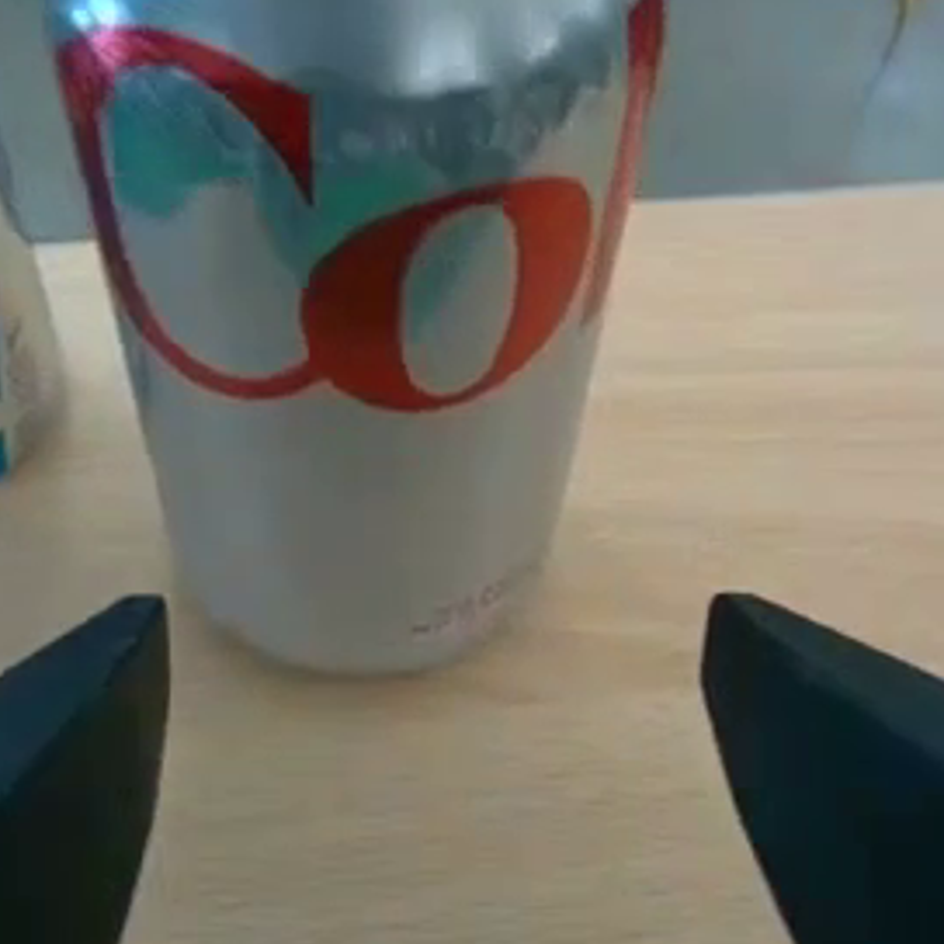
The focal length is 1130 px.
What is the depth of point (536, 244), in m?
0.12
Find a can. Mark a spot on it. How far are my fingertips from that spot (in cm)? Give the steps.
Where the fingertips would meet: at (468, 656), depth ~ 10.9 cm
Can: at (359, 19), depth ~ 9.9 cm
Ahead = object depth - fingertip depth = 9.9 - 10.9 = -1.0 cm
Right of the fingertips ~ -1.0 cm
Down from the fingertips ~ -5.8 cm
Distance = sqrt(ahead**2 + right**2 + down**2) = sqrt((-1.0)**2 + (-1.0)**2 + (-5.8)**2) = 6.0 cm
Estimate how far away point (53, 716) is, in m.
0.08
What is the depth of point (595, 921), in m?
0.16
